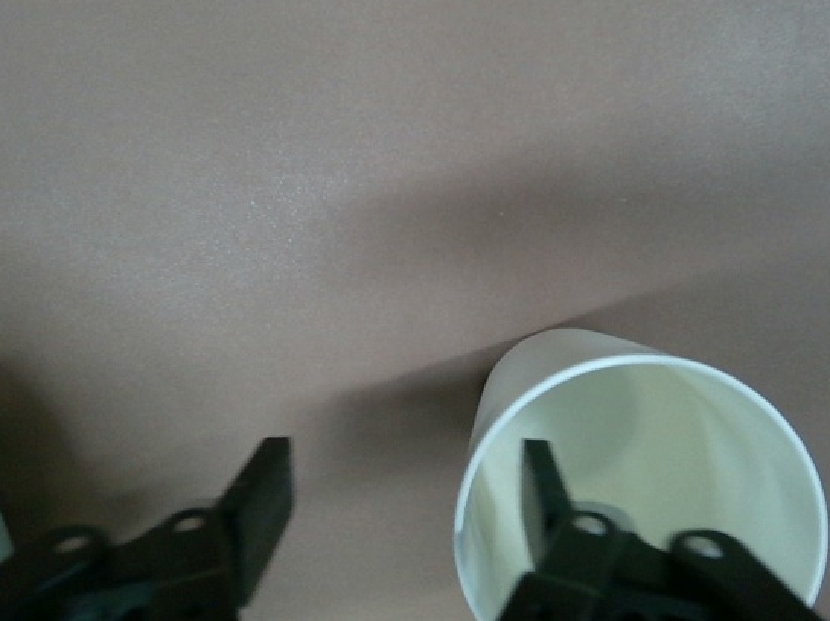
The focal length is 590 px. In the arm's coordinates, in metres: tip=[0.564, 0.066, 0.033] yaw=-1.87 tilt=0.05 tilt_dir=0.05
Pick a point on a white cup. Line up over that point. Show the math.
White cup: at (661, 439)
Spot straight below the gripper: (414, 437)
Error right in the image ≈ 0.085 m
Error up in the image ≈ 0.000 m
Image right, in the arm's axes = (cos(yaw), sin(yaw)) = (cos(-1.87), sin(-1.87)) = (-0.295, -0.956)
Image up, in the arm's axes = (-sin(yaw), cos(yaw)) = (0.956, -0.295)
Move = error right × image right + error up × image up = 0.085 × (-0.295, -0.956) + 0.000 × (0.956, -0.295) = (-0.025, -0.081) m
New position = tip + move = (0.564, 0.066) + (-0.025, -0.081) = (0.539, -0.015) m
Length of the move = √((-0.025)² + (-0.081)²) = 0.085 m
Lined up before moving (within 0.02 m)? 0.085 ≥ 0.02, so no
